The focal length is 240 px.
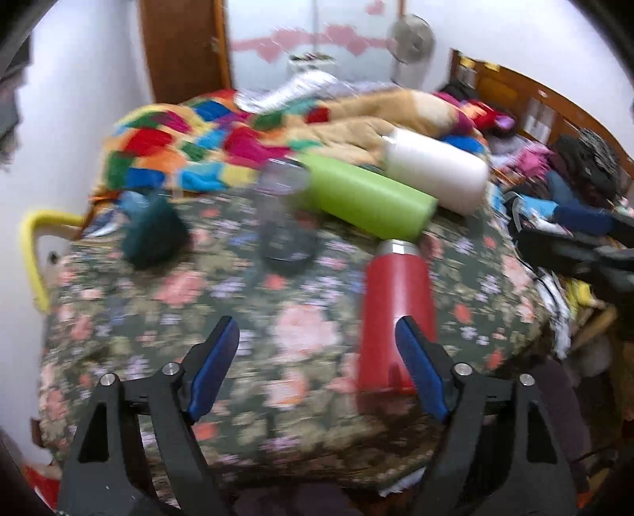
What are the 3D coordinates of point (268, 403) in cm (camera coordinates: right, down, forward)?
(-4.1, 12.1, 17.1)

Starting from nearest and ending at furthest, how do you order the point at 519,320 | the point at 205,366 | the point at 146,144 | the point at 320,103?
1. the point at 205,366
2. the point at 519,320
3. the point at 146,144
4. the point at 320,103

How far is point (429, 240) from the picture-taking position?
10.79 inches

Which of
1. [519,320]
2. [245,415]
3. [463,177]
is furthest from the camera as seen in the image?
[463,177]

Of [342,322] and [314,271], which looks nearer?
[342,322]

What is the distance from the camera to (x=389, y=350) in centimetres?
14.2

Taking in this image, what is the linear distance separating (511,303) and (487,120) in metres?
0.967

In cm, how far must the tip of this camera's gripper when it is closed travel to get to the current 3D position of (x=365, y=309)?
6.2

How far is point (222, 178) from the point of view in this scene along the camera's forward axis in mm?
505

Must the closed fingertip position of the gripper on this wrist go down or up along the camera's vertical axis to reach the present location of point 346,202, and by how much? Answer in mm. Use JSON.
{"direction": "up", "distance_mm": 91}

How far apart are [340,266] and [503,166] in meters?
1.058

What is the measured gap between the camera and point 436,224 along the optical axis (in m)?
0.289

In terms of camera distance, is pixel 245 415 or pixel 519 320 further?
pixel 519 320

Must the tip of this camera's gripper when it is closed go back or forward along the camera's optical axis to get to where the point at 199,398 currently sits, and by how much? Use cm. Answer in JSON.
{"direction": "back", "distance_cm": 6.8}

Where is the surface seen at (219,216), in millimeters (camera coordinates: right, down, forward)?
(-132, -53, 304)

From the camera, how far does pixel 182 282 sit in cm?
24.4

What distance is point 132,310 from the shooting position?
8.62 inches

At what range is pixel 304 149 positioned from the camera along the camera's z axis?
0.593m

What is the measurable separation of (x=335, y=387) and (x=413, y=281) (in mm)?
106

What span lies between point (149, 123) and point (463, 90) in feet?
4.927

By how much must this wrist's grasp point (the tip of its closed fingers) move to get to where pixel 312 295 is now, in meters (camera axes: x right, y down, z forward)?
(-0.005, 0.003, 0.102)

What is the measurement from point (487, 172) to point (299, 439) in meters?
0.357

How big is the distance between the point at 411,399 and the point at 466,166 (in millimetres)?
262

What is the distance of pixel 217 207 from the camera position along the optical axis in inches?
12.39

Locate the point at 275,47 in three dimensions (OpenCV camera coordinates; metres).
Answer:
(-0.345, -1.688, 1.423)

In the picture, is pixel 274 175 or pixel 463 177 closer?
pixel 274 175

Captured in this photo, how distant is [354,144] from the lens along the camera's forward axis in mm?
617
